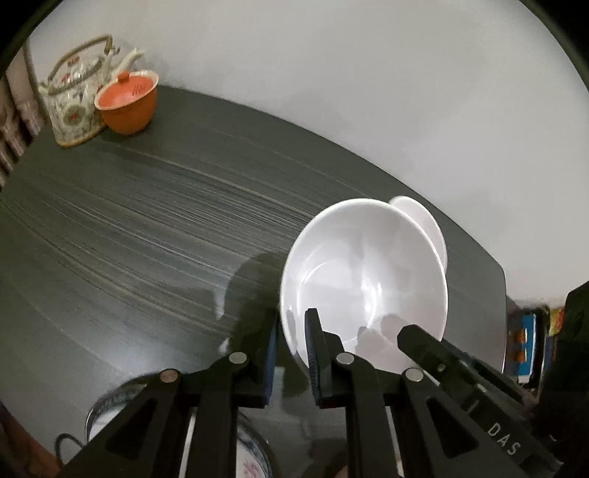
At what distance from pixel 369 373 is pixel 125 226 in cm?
23.8

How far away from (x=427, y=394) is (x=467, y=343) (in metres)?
0.391

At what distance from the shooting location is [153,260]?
0.189 meters

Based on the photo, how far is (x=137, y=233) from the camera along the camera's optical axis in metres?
0.190

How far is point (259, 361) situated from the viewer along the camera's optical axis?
7.7cm

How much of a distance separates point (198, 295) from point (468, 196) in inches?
17.28

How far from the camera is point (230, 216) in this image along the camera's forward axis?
228 mm

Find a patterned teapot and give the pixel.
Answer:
[74,99]

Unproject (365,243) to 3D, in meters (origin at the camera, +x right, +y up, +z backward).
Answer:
(0.053, 0.007, -0.157)

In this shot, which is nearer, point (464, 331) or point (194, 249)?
point (194, 249)

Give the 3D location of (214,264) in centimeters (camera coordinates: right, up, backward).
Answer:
(-7.2, -1.1, -20.9)

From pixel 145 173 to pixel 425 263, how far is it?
11.15 inches

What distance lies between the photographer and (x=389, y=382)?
0.067m

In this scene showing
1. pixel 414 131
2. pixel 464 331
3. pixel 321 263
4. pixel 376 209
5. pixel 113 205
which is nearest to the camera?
pixel 376 209

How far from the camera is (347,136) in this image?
29.7 centimetres

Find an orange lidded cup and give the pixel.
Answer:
(129, 100)

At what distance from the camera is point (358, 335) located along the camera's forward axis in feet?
0.550

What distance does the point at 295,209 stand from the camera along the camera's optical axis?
0.256 m

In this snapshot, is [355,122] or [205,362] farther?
[355,122]
